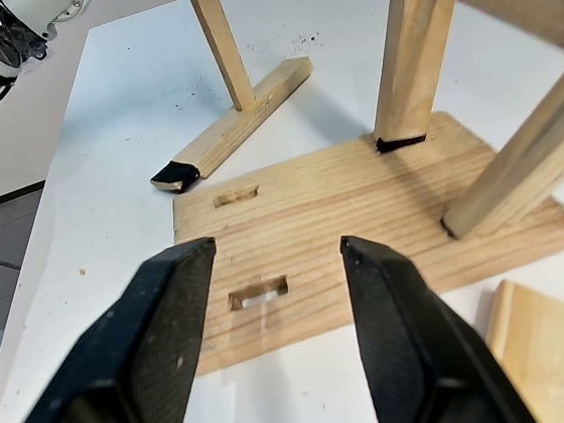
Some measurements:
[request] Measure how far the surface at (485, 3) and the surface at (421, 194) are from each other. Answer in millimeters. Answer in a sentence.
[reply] A straight line from the surface at (485, 3) to the surface at (421, 194) would be 100 mm long.
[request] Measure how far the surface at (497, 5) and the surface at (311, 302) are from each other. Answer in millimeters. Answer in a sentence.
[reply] A straight line from the surface at (497, 5) to the surface at (311, 302) would be 160 mm long.
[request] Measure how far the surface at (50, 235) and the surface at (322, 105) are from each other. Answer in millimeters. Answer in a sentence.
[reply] A straight line from the surface at (50, 235) to the surface at (322, 105) would be 296 mm long.
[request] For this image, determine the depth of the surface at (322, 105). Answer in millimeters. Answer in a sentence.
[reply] The surface at (322, 105) lies at roughly 340 mm from the camera.
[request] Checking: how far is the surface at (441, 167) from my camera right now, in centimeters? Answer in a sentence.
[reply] The surface at (441, 167) is at a depth of 20.9 cm.
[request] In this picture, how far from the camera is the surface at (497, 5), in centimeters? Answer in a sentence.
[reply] The surface at (497, 5) is at a depth of 13.3 cm.
